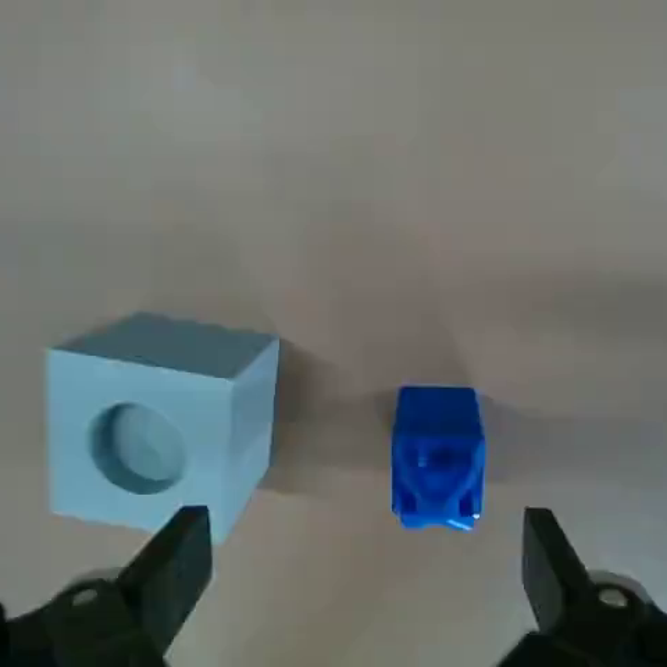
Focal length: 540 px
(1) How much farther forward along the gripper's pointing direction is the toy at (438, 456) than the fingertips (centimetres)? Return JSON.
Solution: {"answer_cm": 10.0}
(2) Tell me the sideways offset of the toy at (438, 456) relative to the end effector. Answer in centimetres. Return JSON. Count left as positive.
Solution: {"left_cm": -2.6}
